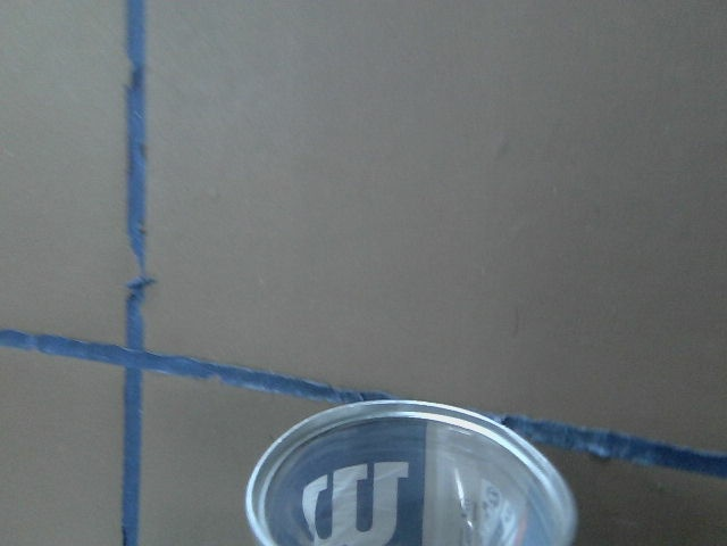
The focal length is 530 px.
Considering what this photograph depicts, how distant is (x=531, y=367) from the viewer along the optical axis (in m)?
0.212

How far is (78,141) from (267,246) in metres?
0.110

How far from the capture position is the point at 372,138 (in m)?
0.221

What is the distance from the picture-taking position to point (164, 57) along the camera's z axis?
0.790ft

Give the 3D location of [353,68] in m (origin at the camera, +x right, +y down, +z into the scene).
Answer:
(-0.004, -0.086, 0.220)

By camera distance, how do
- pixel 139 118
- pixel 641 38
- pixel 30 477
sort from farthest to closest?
pixel 30 477 > pixel 139 118 > pixel 641 38

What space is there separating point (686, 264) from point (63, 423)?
0.975ft

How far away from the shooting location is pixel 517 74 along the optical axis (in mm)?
204

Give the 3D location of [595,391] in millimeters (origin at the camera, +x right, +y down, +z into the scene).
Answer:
(91, 45, 206)

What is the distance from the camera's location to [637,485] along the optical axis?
8.07 inches

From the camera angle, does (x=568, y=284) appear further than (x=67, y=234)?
No

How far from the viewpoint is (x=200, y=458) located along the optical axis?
0.833ft

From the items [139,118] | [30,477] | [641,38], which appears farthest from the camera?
[30,477]

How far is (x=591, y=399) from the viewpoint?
207 millimetres

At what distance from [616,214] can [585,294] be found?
0.032 metres

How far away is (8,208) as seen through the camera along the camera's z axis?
27.1cm

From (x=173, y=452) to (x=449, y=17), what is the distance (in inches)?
9.11

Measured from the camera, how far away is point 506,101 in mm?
206

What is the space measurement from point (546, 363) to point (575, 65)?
11.5 cm

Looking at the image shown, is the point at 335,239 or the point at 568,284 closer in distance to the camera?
the point at 568,284

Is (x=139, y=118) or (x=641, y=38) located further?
(x=139, y=118)

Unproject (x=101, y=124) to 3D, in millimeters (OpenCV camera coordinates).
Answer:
(-125, -72, 252)

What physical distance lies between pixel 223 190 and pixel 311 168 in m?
0.043
